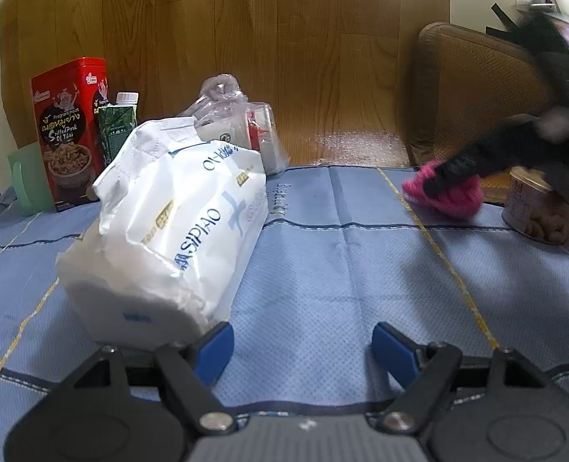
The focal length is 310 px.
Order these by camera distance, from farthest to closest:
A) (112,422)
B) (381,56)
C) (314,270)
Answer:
1. (381,56)
2. (314,270)
3. (112,422)

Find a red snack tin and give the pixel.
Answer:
[69, 129]

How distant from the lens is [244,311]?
6.74 inches

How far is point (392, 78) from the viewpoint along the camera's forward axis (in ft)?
1.338

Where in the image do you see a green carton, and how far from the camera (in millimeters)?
(117,129), 315 millimeters

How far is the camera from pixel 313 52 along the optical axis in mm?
390

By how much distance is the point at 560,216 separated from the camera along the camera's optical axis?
206mm

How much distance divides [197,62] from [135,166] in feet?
1.096

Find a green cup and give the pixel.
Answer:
(28, 183)

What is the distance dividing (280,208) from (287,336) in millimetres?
148

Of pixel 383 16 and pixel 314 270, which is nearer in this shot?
pixel 314 270

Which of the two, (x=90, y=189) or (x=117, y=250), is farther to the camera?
(x=90, y=189)

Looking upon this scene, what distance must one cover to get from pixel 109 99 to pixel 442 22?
52.9 cm

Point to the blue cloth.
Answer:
[320,270]

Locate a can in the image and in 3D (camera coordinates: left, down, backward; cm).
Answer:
(532, 204), at (-23.2, -3.1, -22.2)

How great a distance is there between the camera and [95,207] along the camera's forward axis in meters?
0.320

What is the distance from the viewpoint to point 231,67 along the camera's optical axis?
1.302ft

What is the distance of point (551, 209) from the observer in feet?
0.682

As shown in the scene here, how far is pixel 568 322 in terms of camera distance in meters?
0.138

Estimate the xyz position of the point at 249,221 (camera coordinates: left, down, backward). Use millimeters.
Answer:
(24, -6, -208)

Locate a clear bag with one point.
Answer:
(241, 121)

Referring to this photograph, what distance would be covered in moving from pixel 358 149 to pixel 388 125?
0.068 metres

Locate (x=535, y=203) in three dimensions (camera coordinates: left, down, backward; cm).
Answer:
(-23.2, -3.2, -21.9)
